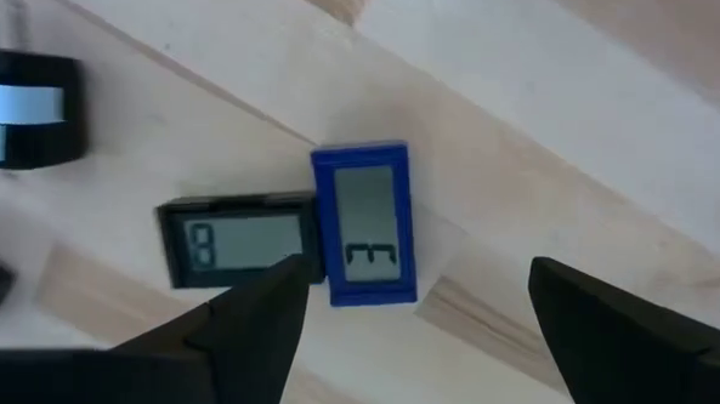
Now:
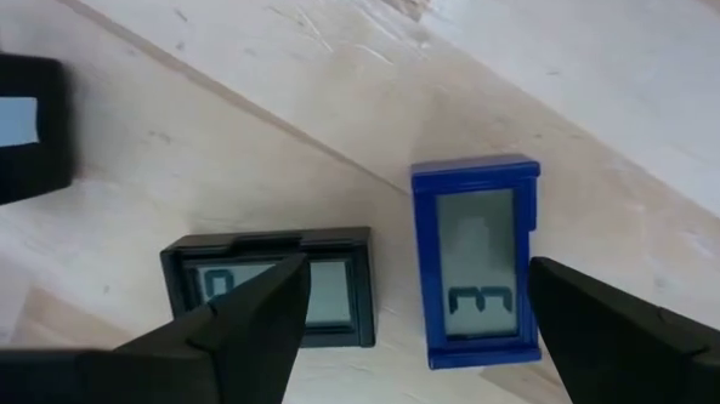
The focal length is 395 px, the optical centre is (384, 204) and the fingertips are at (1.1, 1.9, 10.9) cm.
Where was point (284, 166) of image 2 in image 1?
[252, 142]
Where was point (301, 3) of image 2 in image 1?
[265, 11]
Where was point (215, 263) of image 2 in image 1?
[198, 217]
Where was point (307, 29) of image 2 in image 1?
[269, 31]
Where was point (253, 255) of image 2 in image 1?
[227, 211]
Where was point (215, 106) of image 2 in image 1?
[196, 94]
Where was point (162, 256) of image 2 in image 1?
[155, 211]
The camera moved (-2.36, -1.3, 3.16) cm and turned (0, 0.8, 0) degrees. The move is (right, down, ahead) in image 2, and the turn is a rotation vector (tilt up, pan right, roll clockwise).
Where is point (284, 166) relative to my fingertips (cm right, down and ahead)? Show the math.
In image 1: (252, 142)
Lens distortion: small
Corrected for the turn = (252, 142) rotated by (0, -0.8, 0) degrees = (246, 142)
Parallax in x = 246 − 284 = -38 px
Pixels from centre = 246 − 384 = -138 px
Depth = (focal length × move right − pixels from centre × move ahead) / parallax = (395 × (-2.36) − (-138) × 3.16) / (-38) = (-932.2 − (-436.08)) / (-38) = -496.12 / (-38) = 13.1 cm
Right of the camera = (x − centre x) × depth / focal length = (284 − 384) × 13.1 / 395 = -3.3 cm
Down from the camera = (y − centre y) × depth / focal length = (166 − 204) × 13.1 / 395 = -1.3 cm
Offset = (right, down, depth) − fingertips = (-3.3, -1.3, 13.1) − (1.1, 1.9, 10.9) = (-4.4, -3.2, 2.2) cm
Would closing now pinch that exact spot? no
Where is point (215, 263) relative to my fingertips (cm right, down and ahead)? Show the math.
In image 1: (198, 217)
Lens distortion: small
Corrected for the turn = (198, 217) rotated by (0, -0.8, 0) degrees = (191, 217)
Parallax in y = 217 − 263 = -46 px
Pixels from centre = 217 − 204 = 13 px
Depth = (focal length × move down − pixels from centre × move ahead) / parallax = (395 × (-1.3) − 13 × 3.16) / (-46) = (-513.5 − 41.08) / (-46) = -554.58 / (-46) = 12.1 cm
Right of the camera = (x − centre x) × depth / focal length = (215 − 384) × 12.1 / 395 = -5.2 cm
Down from the camera = (y − centre y) × depth / focal length = (263 − 204) × 12.1 / 395 = 1.8 cm
Offset = (right, down, depth) − fingertips = (-5.2, 1.8, 12.1) − (1.1, 1.9, 10.9) = (-6.3, -0.1, 1.2) cm
Would closing now pinch that exact spot? no
